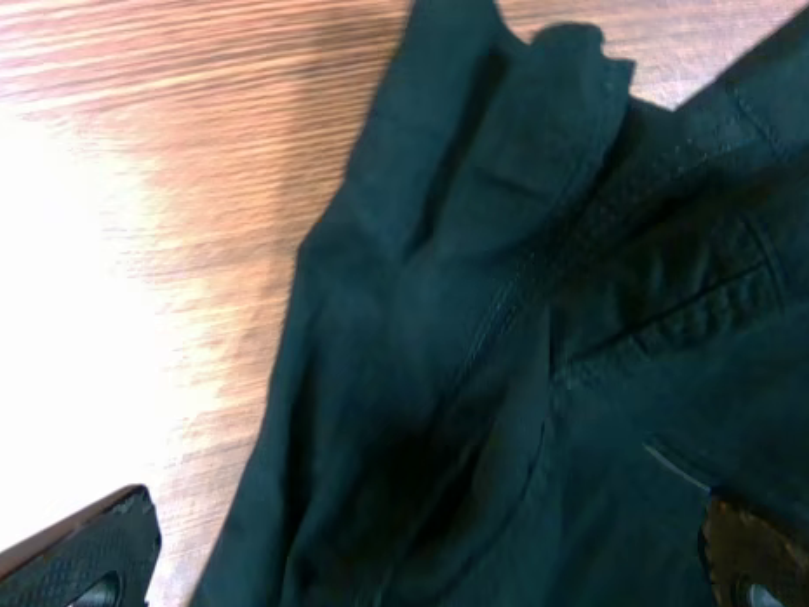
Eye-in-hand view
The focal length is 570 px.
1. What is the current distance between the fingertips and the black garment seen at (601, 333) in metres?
about 0.103 metres
